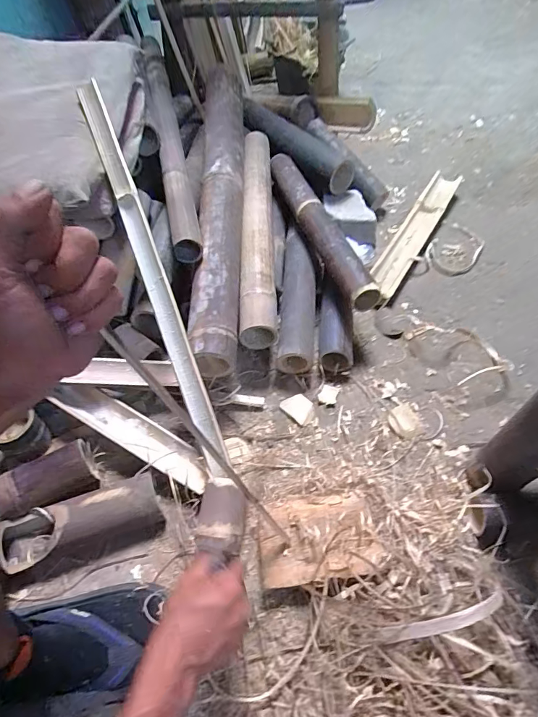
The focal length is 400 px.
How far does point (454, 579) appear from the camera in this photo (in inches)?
19.75

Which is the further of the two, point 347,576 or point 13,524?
point 13,524

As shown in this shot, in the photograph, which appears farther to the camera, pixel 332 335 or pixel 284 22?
pixel 284 22

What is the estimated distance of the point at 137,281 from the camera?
810 millimetres

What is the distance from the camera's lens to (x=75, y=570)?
21.78 inches

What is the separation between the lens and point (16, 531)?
0.565 metres

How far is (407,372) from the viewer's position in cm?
73.6

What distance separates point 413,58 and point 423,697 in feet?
5.649

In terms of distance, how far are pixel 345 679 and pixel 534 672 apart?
21.6 centimetres

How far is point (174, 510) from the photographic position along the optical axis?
1.934 feet

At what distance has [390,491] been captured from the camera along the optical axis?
0.602 meters

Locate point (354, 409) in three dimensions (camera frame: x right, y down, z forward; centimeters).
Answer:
(14.8, 9.3, 69.8)

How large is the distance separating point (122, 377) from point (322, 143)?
71.4 cm

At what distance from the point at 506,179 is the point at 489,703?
110.4 centimetres

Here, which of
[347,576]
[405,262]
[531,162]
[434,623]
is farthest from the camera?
[531,162]

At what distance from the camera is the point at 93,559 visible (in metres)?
0.562

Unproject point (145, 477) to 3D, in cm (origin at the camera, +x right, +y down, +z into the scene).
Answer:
(-18.7, 18.2, 59.1)

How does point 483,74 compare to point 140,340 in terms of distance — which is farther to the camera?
point 483,74

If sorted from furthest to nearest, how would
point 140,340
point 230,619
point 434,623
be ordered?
point 140,340, point 434,623, point 230,619

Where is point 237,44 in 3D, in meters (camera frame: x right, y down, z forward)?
(-0.109, -1.045, 1.471)

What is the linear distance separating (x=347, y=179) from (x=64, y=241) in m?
0.804

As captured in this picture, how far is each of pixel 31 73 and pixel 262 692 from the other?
39.39 inches

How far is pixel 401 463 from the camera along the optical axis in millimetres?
634
